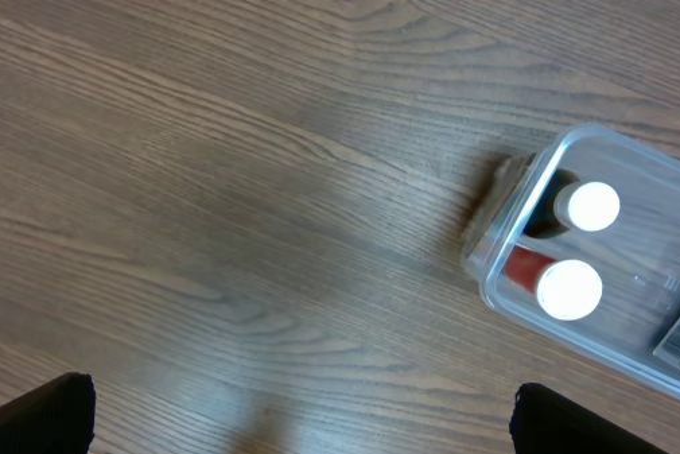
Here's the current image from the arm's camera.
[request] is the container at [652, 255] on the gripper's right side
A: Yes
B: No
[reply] A
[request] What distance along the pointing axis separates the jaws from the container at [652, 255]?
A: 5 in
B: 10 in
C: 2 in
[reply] B
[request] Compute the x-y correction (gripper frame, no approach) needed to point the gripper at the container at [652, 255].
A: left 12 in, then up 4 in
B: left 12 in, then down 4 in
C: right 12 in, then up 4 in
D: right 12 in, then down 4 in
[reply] D
